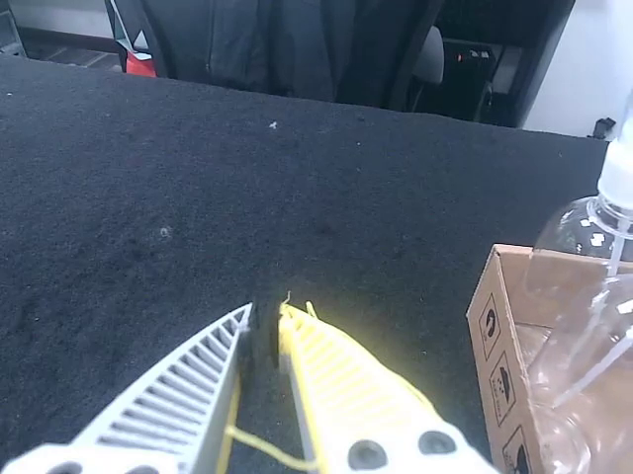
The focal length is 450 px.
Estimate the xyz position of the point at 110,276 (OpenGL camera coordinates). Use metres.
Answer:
(-0.108, -0.025, -0.250)

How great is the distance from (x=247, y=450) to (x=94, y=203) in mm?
189

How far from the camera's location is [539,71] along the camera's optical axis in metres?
1.148

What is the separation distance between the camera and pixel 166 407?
8.8 centimetres

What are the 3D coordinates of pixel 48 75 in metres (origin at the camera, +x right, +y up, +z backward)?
(-0.238, 0.145, -0.419)

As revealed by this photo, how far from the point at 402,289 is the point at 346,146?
0.141 metres

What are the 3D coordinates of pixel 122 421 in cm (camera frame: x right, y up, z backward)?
(-3.4, -3.5, -8.4)

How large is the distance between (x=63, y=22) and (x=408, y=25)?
170.7 cm

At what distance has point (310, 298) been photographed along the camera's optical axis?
0.243 m

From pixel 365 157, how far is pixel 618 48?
1.208m

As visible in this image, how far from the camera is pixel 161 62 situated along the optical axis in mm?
600

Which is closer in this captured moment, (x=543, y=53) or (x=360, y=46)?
(x=360, y=46)

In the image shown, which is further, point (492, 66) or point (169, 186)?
point (492, 66)

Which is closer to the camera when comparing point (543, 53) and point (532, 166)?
point (532, 166)

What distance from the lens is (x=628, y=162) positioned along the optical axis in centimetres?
15.4

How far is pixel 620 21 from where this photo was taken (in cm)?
114.8

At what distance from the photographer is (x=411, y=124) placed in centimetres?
37.4

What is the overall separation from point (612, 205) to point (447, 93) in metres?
1.085

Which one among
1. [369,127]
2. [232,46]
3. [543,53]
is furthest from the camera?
[543,53]

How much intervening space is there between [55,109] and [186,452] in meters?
0.379

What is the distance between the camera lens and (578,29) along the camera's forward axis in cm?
114.6

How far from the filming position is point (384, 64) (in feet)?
1.836

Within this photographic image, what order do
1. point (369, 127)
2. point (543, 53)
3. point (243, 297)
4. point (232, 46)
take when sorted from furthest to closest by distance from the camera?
point (543, 53) > point (232, 46) > point (369, 127) > point (243, 297)
